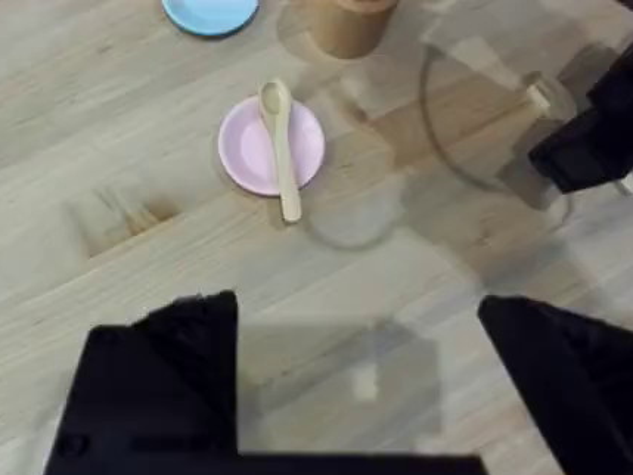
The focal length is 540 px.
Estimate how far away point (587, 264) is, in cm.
40.5
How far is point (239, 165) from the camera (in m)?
0.403
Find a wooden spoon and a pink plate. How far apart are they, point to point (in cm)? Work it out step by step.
Wooden spoon: at (279, 140), depth ≈ 39.5 cm
Pink plate: at (244, 152), depth ≈ 40.7 cm
Difference across the image ≈ 2.7 cm
Depth difference = 40.7 - 39.5 = 1.2 cm
Total distance = sqrt(difference across the image^2 + depth difference^2) = sqrt(2.7^2 + 1.2^2) = 3.0 cm
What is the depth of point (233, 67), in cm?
42.3
